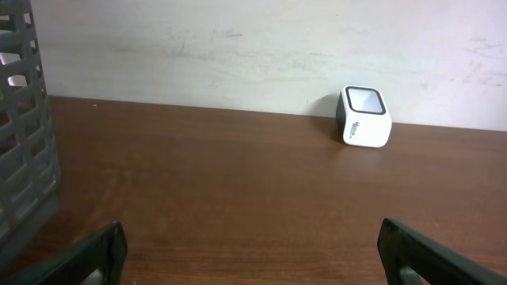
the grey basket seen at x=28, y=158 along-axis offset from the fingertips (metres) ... 0.143
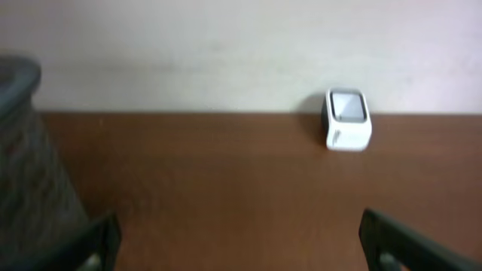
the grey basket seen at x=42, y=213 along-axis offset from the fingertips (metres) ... 0.118
